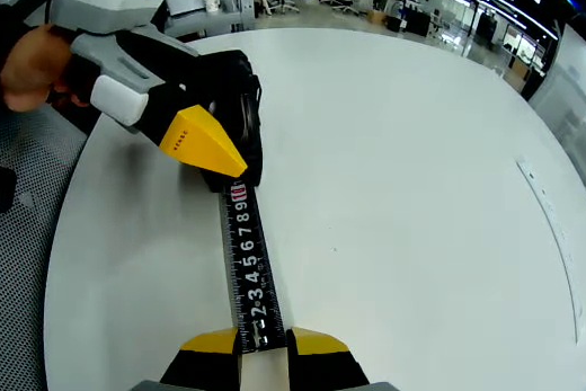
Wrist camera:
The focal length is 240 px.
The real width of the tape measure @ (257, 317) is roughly 2.4 centimeters.
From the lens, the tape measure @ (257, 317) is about 11.7 centimeters away.
